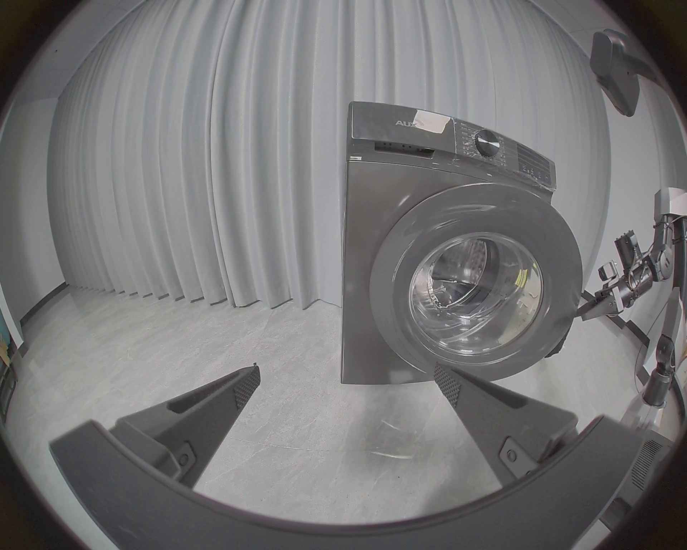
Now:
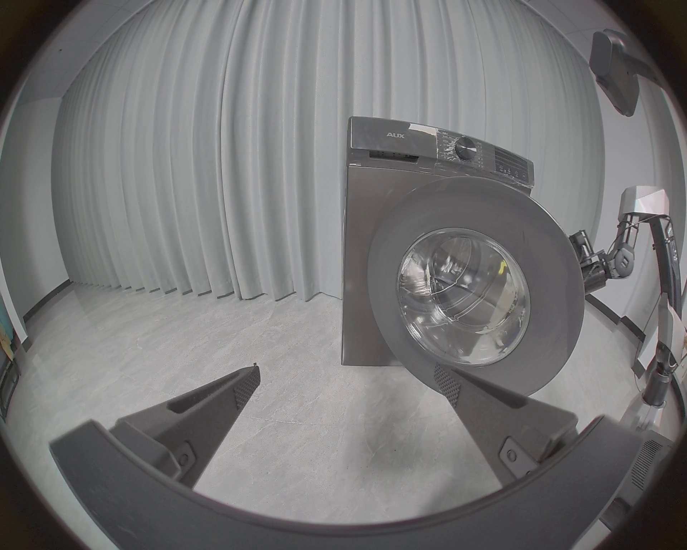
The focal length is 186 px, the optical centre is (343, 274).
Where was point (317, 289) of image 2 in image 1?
[315, 296]
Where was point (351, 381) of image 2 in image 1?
[352, 401]
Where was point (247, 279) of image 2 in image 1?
[240, 285]
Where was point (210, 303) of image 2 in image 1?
[202, 311]
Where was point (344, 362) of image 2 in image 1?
[343, 380]
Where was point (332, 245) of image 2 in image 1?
[331, 249]
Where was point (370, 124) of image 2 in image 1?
[375, 110]
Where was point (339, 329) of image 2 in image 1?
[338, 342]
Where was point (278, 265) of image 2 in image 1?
[273, 271]
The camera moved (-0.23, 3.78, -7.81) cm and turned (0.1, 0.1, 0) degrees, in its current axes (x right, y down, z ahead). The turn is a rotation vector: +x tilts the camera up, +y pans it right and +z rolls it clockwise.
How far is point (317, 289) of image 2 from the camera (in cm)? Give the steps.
Same point in image 1: (315, 296)
Lens distortion: small
With the camera's turn undone = (315, 296) rotated by (-0.1, -0.1, 0) degrees = (315, 296)
Shift in y = 296 - 289 = 7 px, too small to triangulate
Estimated depth ≈ 117.4 cm
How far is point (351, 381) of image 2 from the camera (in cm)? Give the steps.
Same point in image 1: (352, 401)
Lens distortion: too large to triangulate
Estimated depth ≈ 66.4 cm
